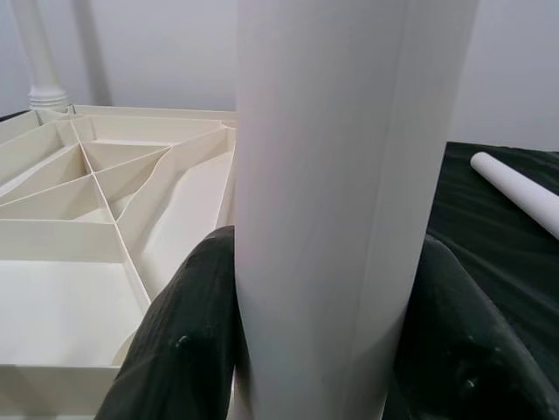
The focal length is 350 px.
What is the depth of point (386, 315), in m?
0.061
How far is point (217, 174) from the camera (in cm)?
37.5
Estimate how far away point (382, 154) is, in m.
0.053
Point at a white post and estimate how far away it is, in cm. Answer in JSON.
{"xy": [348, 82], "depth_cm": 5.2}
